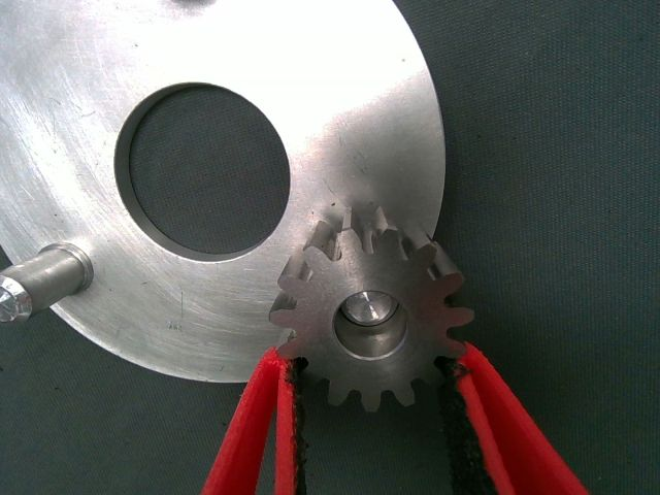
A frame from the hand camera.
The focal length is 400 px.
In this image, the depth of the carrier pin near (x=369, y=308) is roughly 0.088 metres.
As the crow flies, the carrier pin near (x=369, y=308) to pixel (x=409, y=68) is 0.062 metres.
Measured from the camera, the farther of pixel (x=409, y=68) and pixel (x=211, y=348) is pixel (x=211, y=348).
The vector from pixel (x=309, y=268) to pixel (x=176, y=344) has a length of 0.071 metres.
